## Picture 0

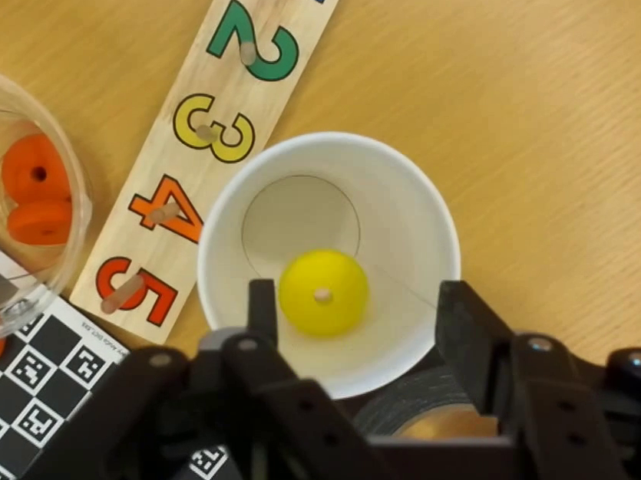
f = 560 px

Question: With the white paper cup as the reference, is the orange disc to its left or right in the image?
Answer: left

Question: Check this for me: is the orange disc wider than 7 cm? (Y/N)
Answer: N.

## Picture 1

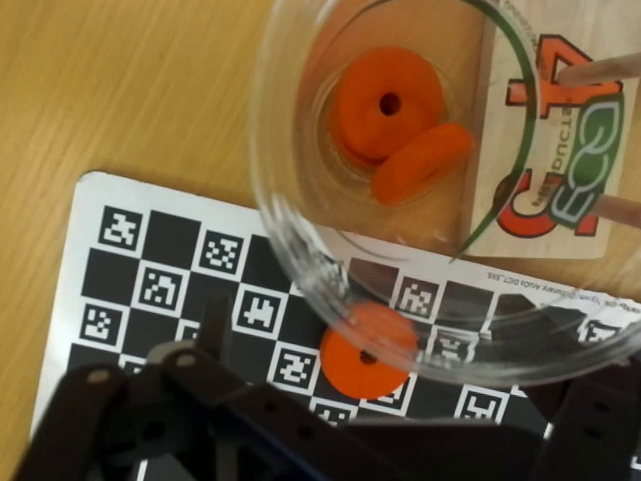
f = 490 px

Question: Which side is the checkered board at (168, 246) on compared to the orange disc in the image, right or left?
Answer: left

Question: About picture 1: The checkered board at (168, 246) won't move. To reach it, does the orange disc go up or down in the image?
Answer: down

